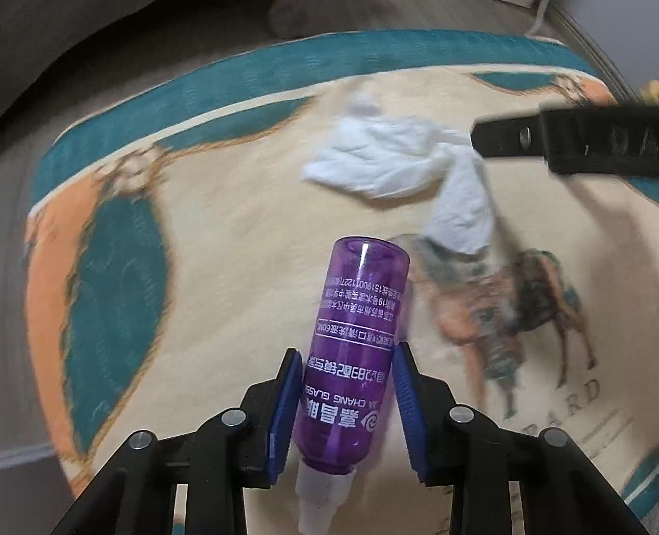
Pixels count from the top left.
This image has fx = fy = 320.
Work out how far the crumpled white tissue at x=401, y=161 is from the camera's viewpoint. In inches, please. 6.1 in.
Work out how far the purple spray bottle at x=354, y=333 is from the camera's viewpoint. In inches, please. 4.2 in.
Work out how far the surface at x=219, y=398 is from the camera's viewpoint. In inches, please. 5.0 in.
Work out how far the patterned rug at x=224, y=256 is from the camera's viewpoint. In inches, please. 5.7 in.
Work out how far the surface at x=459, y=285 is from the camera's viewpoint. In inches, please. 5.7 in.
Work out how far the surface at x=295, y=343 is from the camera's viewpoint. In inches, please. 5.3 in.
